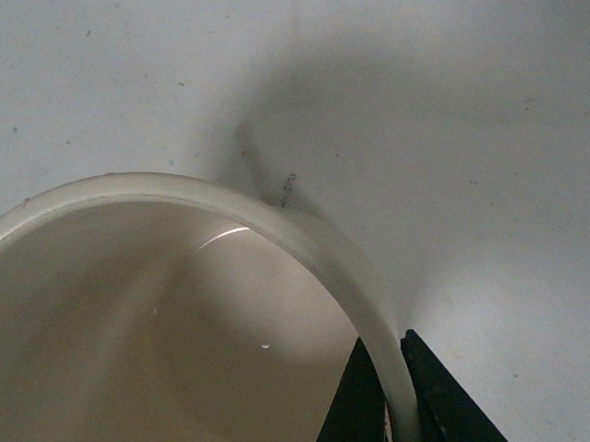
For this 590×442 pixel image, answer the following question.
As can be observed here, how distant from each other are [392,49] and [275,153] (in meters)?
0.052

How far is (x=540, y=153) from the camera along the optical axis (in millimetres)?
159

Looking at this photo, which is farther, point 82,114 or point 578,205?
point 82,114

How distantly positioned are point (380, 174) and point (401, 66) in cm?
3.6

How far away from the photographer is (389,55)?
170 mm

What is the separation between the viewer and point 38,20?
0.196 metres

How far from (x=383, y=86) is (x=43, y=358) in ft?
0.411

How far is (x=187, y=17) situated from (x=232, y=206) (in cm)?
12.8

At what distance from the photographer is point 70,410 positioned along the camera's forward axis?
0.121 m

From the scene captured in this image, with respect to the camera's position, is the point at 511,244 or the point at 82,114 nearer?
the point at 511,244

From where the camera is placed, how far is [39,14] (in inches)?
7.72

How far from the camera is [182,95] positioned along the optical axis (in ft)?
0.605

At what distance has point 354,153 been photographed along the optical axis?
0.563ft

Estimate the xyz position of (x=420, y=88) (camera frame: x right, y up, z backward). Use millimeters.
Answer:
(41, 43, -167)

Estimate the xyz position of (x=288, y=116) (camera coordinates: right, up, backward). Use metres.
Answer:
(-0.002, 0.036, -0.177)

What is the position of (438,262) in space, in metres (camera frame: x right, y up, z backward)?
(0.047, -0.013, -0.165)

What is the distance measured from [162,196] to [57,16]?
0.488 ft

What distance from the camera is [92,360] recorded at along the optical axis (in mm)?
131

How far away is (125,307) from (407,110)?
0.106 metres

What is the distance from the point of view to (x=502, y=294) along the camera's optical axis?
16.1 centimetres

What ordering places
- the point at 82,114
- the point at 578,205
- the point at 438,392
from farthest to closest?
the point at 82,114 → the point at 578,205 → the point at 438,392

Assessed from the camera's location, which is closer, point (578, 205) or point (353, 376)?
point (353, 376)

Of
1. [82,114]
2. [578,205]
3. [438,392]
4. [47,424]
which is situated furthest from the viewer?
[82,114]
